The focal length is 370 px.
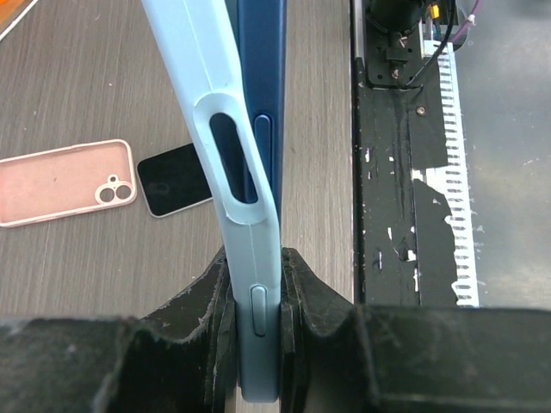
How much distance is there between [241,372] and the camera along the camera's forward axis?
0.341 ft

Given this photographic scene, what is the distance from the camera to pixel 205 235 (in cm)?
40.6

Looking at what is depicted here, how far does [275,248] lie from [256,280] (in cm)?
1.0

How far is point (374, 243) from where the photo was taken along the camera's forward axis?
41.9cm

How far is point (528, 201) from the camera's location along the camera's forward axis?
0.441m

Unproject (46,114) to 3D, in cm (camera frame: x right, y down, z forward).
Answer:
(-26.5, -10.6, 42.3)

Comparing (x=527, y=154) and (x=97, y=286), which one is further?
(x=527, y=154)

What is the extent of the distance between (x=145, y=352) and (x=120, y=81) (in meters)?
0.471

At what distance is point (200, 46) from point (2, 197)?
0.438 meters

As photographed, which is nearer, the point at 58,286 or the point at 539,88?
the point at 58,286

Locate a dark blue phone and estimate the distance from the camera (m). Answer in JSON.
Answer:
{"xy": [260, 95], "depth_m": 0.072}

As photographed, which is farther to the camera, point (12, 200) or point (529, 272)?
point (529, 272)

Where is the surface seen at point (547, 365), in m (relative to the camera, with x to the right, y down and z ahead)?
(0.023, 0.014, 0.032)

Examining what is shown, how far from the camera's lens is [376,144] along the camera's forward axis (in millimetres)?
446

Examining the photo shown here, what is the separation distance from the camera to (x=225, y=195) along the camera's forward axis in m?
0.077

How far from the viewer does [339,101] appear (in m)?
0.457

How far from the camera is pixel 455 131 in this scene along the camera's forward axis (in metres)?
0.456

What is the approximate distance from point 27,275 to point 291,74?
1.228ft
